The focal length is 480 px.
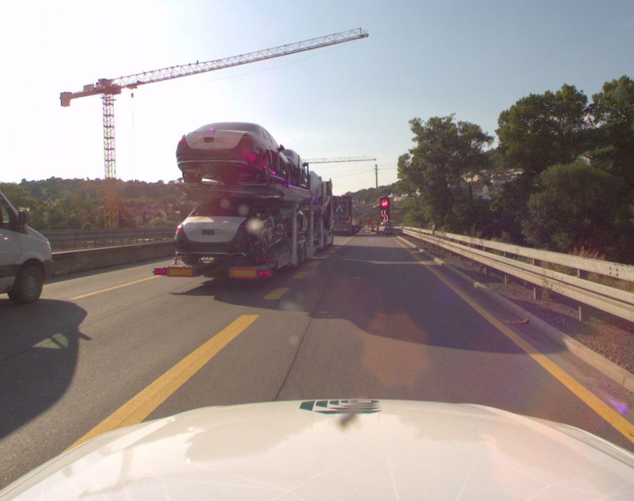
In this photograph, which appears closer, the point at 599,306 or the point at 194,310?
the point at 599,306

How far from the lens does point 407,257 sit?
19.1 m

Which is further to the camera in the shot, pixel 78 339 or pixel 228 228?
pixel 228 228

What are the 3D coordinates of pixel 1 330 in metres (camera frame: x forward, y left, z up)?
(6.92, 4.35, -1.07)

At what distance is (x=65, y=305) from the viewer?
8.77 metres

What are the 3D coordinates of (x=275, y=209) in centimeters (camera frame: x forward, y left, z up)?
(1537, 129, 131)

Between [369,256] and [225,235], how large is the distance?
10.7 metres

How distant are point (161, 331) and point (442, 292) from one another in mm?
5655

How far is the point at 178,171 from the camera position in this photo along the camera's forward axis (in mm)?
10679

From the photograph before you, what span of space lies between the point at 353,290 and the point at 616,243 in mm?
71967

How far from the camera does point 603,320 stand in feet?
23.3

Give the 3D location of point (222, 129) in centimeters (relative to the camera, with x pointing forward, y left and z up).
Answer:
(981, 192, 245)

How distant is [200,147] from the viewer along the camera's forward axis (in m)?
9.83

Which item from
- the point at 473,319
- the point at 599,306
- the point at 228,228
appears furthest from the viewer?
the point at 228,228

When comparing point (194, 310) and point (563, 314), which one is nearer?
point (563, 314)

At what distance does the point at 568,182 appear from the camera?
236 feet

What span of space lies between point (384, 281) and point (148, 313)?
19.1ft

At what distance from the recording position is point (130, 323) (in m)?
7.21

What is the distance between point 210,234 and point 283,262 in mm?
3155

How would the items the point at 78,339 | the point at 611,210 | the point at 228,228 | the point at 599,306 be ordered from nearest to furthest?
the point at 599,306 < the point at 78,339 < the point at 228,228 < the point at 611,210

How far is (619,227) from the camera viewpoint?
226 ft

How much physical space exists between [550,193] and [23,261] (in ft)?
255

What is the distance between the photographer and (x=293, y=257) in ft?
44.4
